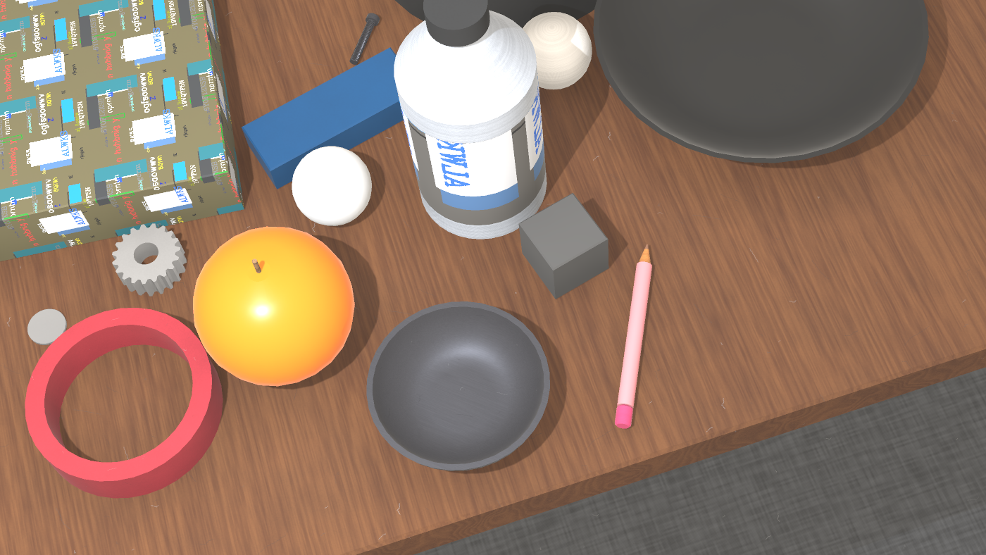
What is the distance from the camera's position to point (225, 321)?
0.757 metres

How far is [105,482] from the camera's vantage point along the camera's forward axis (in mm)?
768

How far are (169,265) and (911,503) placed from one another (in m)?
1.125

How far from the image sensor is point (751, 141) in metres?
0.848

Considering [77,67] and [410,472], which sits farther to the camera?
[77,67]

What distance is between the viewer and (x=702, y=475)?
1.761 meters

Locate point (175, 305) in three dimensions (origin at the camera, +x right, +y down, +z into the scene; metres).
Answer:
(-0.171, 0.015, 0.838)

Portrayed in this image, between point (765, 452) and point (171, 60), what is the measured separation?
42.25 inches

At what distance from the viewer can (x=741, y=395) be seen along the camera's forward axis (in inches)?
31.07

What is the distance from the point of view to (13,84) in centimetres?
86.6

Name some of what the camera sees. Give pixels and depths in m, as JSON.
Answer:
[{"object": "pen", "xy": [634, 341], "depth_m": 0.799}, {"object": "gear", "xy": [144, 248], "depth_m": 0.847}]

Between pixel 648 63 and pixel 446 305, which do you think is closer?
pixel 446 305

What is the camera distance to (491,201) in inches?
31.91

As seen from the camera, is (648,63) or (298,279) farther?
(648,63)

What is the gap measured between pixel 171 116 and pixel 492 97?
20.3cm

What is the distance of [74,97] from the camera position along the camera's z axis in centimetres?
85.9

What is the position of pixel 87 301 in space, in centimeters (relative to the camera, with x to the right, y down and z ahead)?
(-21.9, 1.3, 84.4)

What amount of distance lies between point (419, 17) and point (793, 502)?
990 mm
